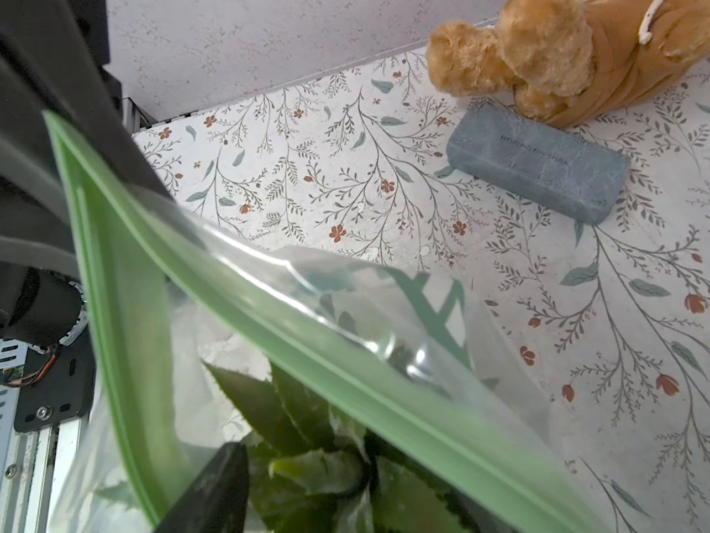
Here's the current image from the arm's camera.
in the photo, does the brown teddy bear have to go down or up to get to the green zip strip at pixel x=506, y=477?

Down

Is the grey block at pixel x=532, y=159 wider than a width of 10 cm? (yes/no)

No

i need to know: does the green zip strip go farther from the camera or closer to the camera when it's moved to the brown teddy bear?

Farther

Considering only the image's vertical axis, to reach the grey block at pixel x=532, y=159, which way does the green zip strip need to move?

Up

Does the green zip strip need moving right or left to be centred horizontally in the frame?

Left

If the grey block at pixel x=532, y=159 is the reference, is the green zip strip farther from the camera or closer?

Closer

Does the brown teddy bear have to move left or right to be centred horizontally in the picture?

Left

